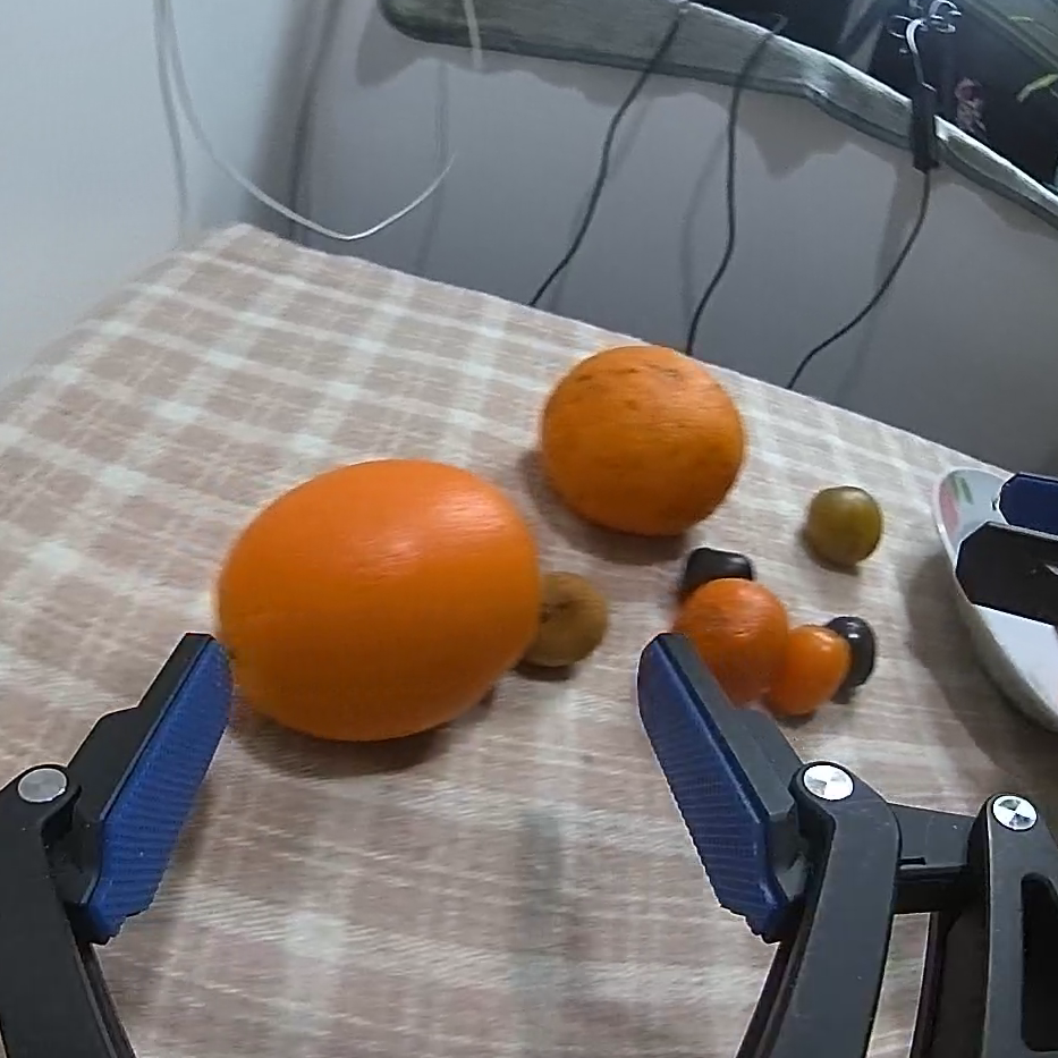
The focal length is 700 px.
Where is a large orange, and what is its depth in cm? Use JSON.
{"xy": [373, 595], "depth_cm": 13.2}
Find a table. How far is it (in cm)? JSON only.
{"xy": [336, 953], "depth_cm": 11.5}
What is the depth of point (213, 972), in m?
0.106
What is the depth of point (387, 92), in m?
0.464
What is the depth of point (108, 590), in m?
0.173
